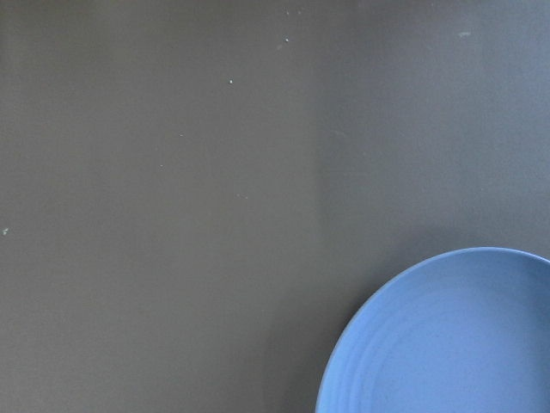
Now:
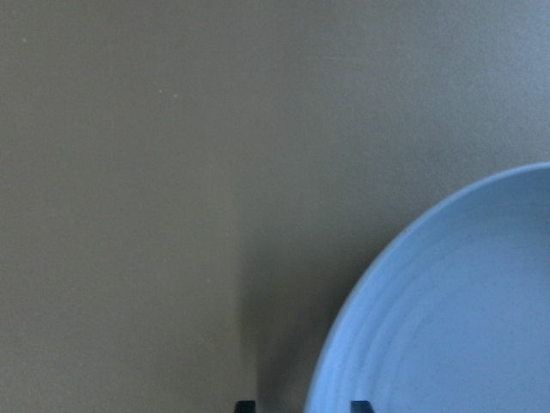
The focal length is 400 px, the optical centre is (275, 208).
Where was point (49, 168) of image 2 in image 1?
[171, 240]
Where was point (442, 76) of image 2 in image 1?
[416, 181]
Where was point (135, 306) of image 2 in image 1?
[218, 325]
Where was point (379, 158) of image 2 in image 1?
[372, 235]
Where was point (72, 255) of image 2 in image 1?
[183, 292]
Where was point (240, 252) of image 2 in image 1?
[282, 293]
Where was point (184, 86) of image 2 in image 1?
[251, 190]
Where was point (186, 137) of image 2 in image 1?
[251, 221]
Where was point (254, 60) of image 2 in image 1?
[295, 174]
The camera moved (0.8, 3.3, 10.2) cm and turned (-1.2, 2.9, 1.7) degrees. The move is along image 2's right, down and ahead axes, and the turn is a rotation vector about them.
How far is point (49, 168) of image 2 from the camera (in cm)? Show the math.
In image 1: (171, 240)
Lens distortion: small
With the camera's turn undone = (171, 240) rotated by (1.2, -2.9, -1.7) degrees = (150, 235)
Disparity in x = 150 − 49 = 101 px
Pixels from centre = 150 − 275 = -125 px
Depth = (focal length × move right − pixels from centre × move ahead) ÷ disparity = (400 × 0.8 − (-125) × 10.2) ÷ 101 = (320 − (-1275)) ÷ 101 = 1595 ÷ 101 = 15.8 cm
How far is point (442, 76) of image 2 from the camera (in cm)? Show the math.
In image 1: (416, 181)
Lens distortion: small
With the camera's turn undone = (416, 181) rotated by (1.2, -2.9, -1.7) degrees = (393, 169)
Disparity in y = 169 − 76 = 93 px
Pixels from centre = 169 − 208 = -39 px
Depth = (focal length × move down − pixels from centre × move ahead) ÷ disparity = (400 × 3.3 − (-39) × 10.2) ÷ 93 = (1320 − (-397.8)) ÷ 93 = 1717.8 ÷ 93 = 18.5 cm
